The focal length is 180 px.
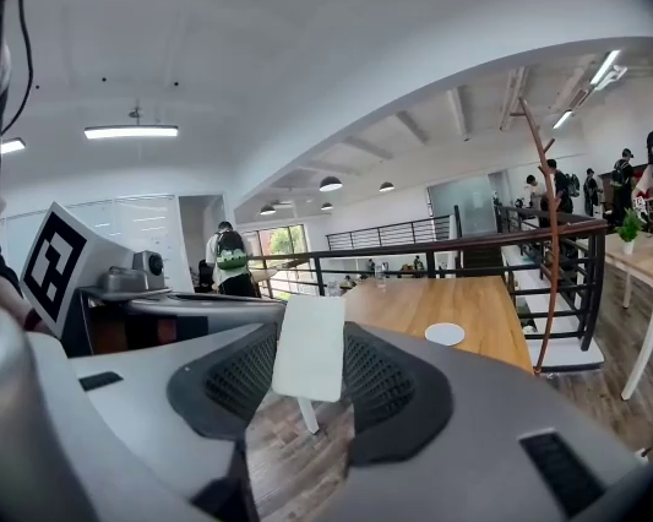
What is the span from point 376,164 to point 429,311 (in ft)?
20.70

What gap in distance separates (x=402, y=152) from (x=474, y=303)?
246.52 inches

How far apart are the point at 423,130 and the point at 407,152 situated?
3.650ft

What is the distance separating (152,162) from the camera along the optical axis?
210.8 cm

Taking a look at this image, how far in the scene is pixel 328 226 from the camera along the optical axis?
322.73 inches

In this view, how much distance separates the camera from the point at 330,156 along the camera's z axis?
4.73m

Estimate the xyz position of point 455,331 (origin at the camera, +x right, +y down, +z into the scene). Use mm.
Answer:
(501, 285, 645)

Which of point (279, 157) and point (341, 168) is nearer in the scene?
point (279, 157)

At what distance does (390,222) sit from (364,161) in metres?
2.37

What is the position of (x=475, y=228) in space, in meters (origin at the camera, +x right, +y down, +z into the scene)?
(4.840, -0.905, 5.099)

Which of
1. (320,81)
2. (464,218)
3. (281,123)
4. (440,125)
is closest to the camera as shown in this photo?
(320,81)

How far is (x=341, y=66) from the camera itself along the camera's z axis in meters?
1.23

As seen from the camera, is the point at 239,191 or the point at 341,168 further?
the point at 341,168

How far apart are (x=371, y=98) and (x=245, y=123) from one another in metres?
2.49

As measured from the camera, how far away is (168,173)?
91.78 inches

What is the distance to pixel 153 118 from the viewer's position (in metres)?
1.63

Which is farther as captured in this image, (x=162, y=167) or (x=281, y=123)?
(x=162, y=167)

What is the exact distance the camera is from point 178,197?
2.52 m

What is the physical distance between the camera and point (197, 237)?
444.4cm

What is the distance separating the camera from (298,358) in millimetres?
101

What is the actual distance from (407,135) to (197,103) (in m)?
5.08

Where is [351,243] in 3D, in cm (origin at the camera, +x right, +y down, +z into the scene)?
(102.2, -72.7, 763.8)

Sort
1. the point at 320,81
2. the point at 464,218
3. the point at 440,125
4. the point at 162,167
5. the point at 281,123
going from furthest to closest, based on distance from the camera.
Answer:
the point at 464,218, the point at 440,125, the point at 162,167, the point at 281,123, the point at 320,81
